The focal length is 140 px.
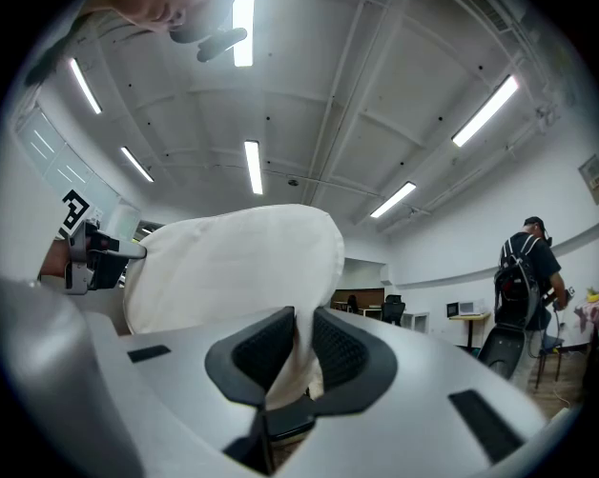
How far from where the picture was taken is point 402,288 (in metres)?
3.34

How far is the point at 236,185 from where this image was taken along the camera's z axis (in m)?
3.87

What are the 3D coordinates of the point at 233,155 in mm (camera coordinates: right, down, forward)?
(-1548, -1937, 2911)

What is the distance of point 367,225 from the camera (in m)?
4.21

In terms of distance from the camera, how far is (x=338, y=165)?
103.99 inches

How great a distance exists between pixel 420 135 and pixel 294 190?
9.698 feet

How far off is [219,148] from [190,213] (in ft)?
6.90

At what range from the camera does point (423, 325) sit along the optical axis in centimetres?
237.6

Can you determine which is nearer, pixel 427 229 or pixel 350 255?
pixel 427 229

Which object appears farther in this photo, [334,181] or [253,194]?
[253,194]

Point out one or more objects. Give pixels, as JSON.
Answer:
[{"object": "cushion", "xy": [234, 270]}]

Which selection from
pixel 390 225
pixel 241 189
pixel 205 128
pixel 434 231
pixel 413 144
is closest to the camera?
pixel 413 144

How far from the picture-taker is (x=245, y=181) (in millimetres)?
3677

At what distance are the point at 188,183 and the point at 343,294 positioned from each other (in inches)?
303.30

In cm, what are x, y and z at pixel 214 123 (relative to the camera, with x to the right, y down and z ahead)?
(-170.7, -229.4, 215.7)

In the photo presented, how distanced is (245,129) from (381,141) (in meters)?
2.47

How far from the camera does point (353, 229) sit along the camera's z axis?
4109 millimetres

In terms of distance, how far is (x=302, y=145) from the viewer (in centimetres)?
244.4
